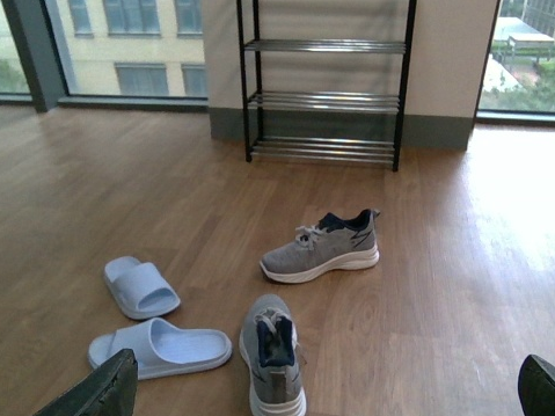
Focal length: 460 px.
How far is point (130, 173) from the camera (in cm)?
153.0
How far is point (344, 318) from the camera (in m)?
0.893
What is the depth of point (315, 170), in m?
1.532
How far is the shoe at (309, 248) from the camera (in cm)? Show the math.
Physical span ~ 24.8 cm
Edges: (260, 260), (374, 234)
Span in the image = sqrt((374 - 260)**2 + (260 - 234)**2) = 117 px
Distance = focal length * physical span / span in the image = 460 * 24.8 / 117 = 97.5 cm
